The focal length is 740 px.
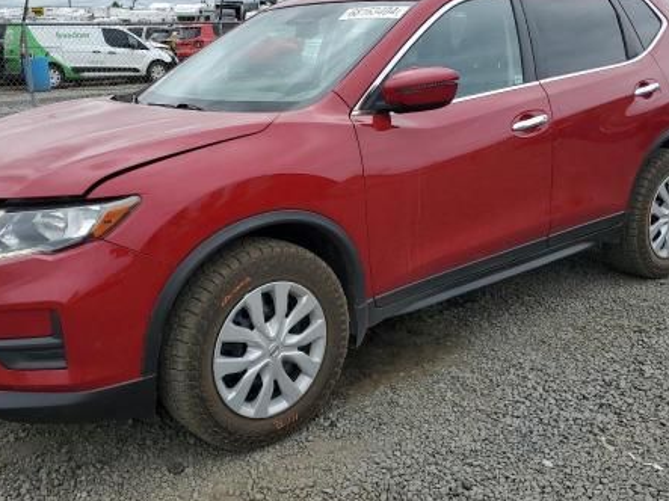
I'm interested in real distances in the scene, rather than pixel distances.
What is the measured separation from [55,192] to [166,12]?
33.9 metres

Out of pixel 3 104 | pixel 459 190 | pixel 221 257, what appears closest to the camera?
pixel 221 257

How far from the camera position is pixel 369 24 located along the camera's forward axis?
3.16 meters

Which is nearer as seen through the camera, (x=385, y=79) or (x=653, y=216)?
(x=385, y=79)

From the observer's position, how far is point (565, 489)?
8.26ft

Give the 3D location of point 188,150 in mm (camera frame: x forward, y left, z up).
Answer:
(2495, 497, 341)

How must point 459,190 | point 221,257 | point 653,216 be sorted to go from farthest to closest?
point 653,216 > point 459,190 > point 221,257

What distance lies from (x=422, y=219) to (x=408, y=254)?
15 cm

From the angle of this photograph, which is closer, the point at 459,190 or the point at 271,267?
the point at 271,267

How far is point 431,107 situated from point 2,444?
6.91ft

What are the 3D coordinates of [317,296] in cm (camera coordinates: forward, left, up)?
(276, 6, -17)

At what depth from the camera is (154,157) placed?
2.43m

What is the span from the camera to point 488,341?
3.66 metres

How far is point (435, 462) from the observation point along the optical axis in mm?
2685

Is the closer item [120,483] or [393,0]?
[120,483]

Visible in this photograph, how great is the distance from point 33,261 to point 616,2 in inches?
134

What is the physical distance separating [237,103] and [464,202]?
105 centimetres

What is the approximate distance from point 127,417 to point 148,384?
0.13 meters

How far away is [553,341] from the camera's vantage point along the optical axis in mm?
3646

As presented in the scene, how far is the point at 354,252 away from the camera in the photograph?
113 inches

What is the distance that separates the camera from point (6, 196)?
2312 mm

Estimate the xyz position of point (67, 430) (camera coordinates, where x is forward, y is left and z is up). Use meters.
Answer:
(2.93, 1.05, -0.71)

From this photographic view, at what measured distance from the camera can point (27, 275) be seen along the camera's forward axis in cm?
223
